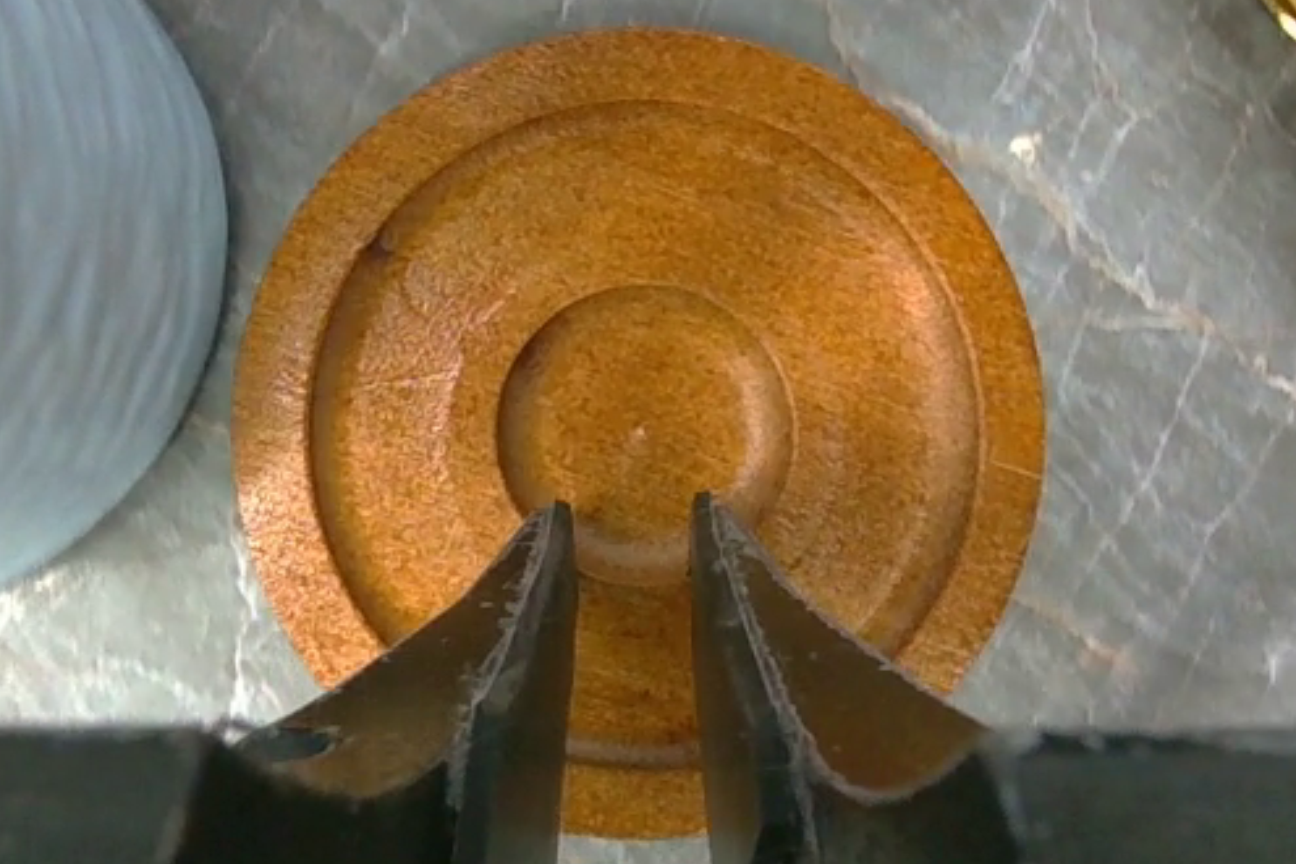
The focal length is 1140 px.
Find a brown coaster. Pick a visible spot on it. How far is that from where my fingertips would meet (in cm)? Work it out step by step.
Where the fingertips would meet: pixel (631, 529), depth ≈ 15.0 cm
Brown coaster: pixel (637, 291), depth ≈ 15.7 cm
Ahead = object depth - fingertip depth = 15.7 - 15.0 = 0.7 cm
Right of the fingertips ≈ 0.1 cm
Down from the fingertips ≈ -3.2 cm
Distance = √(ahead² + right² + down²) = √(0.7² + 0.1² + (-3.2)²) = 3.3 cm
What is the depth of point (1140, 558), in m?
0.17
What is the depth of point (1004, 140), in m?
0.17
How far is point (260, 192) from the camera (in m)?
0.16
